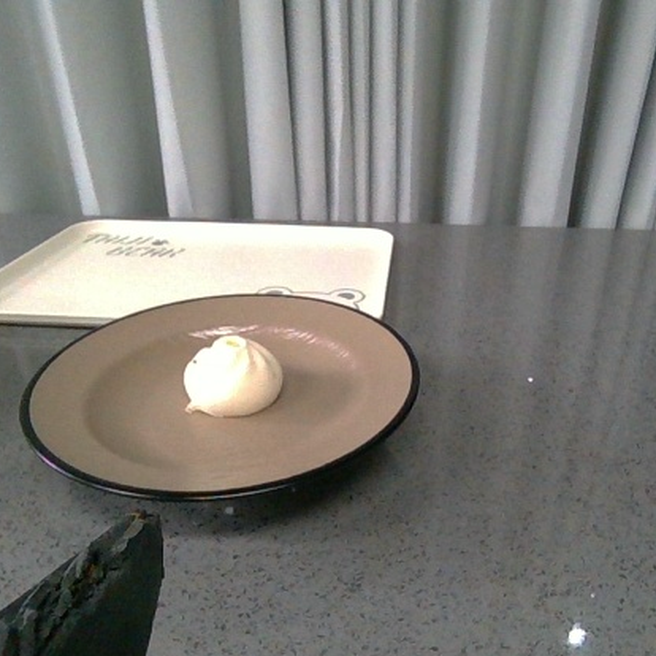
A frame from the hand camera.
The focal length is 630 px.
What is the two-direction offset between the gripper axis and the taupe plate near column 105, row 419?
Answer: Left by 151 mm / down by 126 mm.
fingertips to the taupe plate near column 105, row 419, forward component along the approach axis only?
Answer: 227 mm.
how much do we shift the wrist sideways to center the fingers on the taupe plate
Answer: Left by 151 mm.
